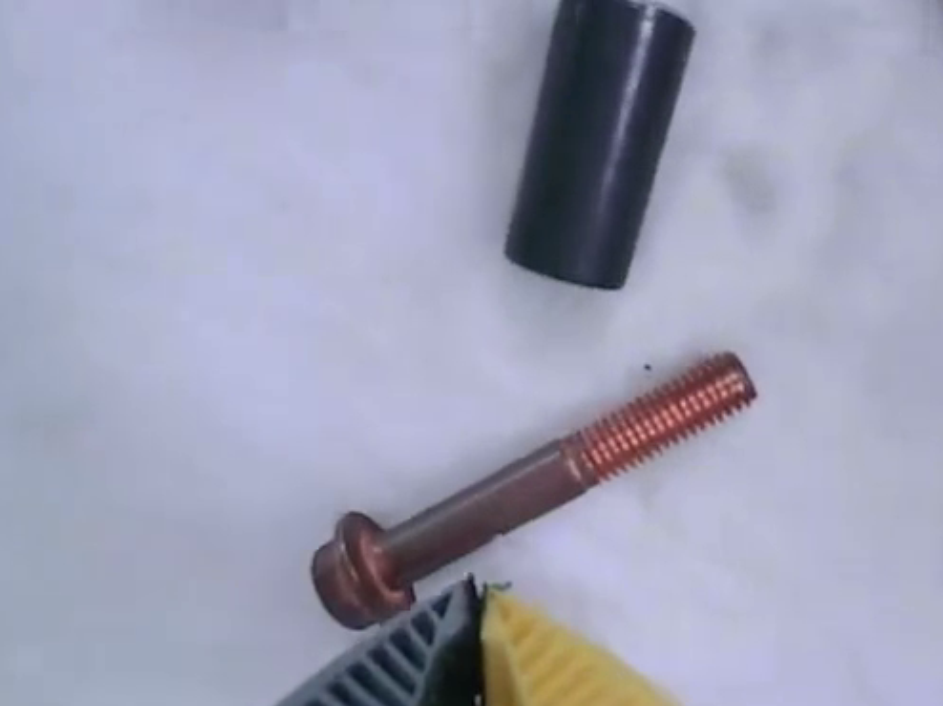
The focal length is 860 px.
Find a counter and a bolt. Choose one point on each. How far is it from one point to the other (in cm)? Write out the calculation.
Counter: at (153, 229), depth ≈ 13.1 cm
Bolt: at (533, 479), depth ≈ 13.6 cm
Difference in the image plane ≈ 6.9 cm
Depth difference = 13.6 - 13.1 = 0.5 cm
Total distance = √(difference in the image plane² + depth difference²) = √(6.9² + 0.5²) = 6.9 cm
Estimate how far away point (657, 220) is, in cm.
12.6
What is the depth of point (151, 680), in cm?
15.8
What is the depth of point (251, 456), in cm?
14.2
